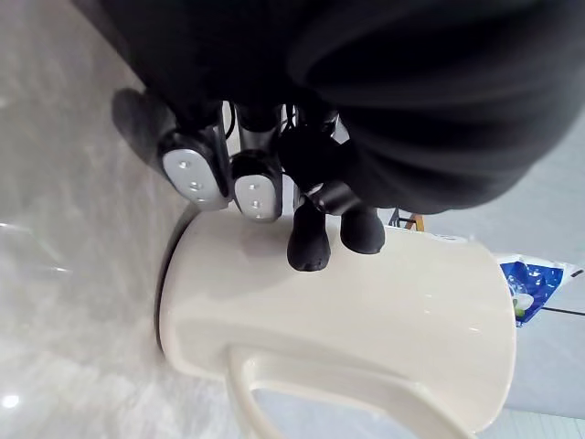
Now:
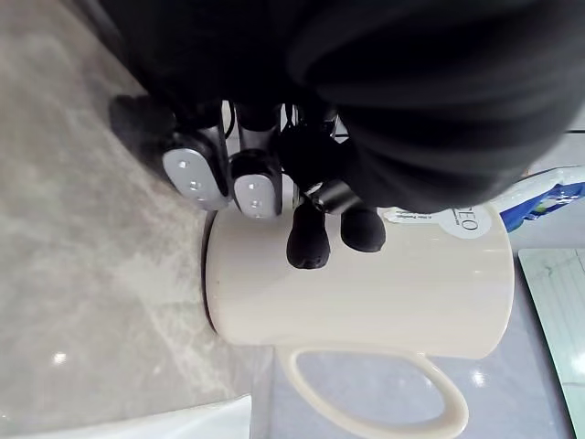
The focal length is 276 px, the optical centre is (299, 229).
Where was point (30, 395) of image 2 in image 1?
out of view
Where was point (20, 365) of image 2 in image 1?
out of view
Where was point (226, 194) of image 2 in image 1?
on the gripper
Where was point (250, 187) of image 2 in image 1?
on the gripper
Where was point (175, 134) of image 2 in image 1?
on the gripper
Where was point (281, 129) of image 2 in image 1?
on the gripper
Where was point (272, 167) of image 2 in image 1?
on the gripper
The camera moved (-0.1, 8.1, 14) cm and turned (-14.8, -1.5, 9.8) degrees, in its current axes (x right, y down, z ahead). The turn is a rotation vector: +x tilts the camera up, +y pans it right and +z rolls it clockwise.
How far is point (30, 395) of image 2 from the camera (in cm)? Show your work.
In image 1: out of view, so can't triangulate
Estimated depth ~ 4.2 cm
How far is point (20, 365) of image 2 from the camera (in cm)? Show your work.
In image 1: out of view, so can't triangulate
Estimated depth ~ 4.0 cm
